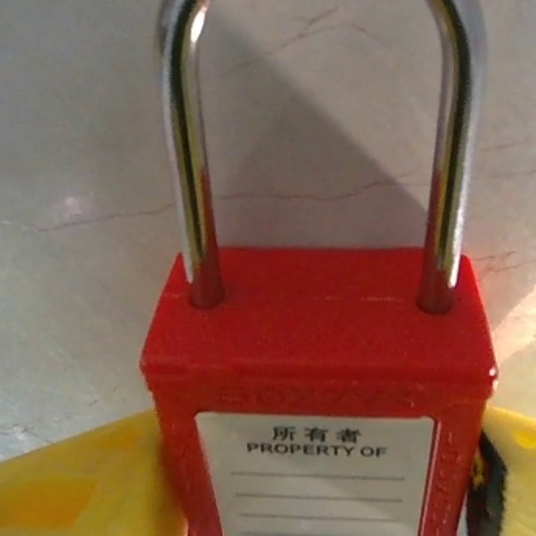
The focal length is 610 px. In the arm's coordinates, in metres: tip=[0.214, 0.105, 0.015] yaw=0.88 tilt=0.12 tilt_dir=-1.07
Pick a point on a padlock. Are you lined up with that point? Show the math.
Padlock: at (319, 393)
Going straight down, the gripper lands at: (324, 440)
Error right in the image ~ 0.000 m
Error up in the image ~ 0.028 m
Image right, in the arm's axes = (cos(yaw), sin(yaw)) = (cos(0.88), sin(0.88)) = (0.637, 0.771)
Image up, in the arm's axes = (-sin(yaw), cos(yaw)) = (-0.771, 0.637)
Move = error right * image right + error up * image up = 0.000 * (0.637, 0.771) + 0.028 * (-0.771, 0.637) = (-0.022, 0.018) m
Target = tip + move = (0.214, 0.105) + (-0.022, 0.018) = (0.192, 0.123) m
Length of the move = sqrt((-0.022)**2 + 0.018**2) = 0.028 m
Lined up (within 0.02 m)? 0.028 >= 0.02, so no
